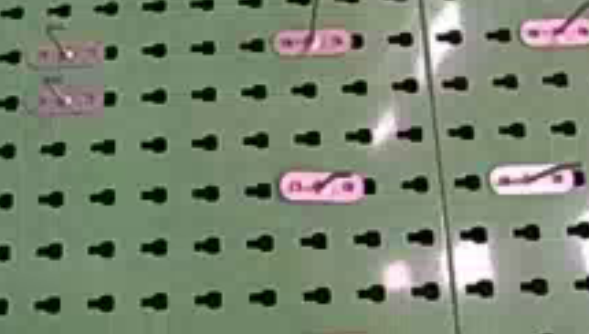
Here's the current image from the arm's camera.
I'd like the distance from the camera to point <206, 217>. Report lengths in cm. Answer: 57.1 cm
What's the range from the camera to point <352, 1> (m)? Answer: 0.651 m
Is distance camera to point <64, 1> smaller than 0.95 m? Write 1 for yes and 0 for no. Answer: 1
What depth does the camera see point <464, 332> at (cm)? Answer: 56.4 cm
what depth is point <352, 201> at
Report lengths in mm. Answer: 581 mm
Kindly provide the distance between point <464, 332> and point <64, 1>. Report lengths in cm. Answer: 52.5 cm
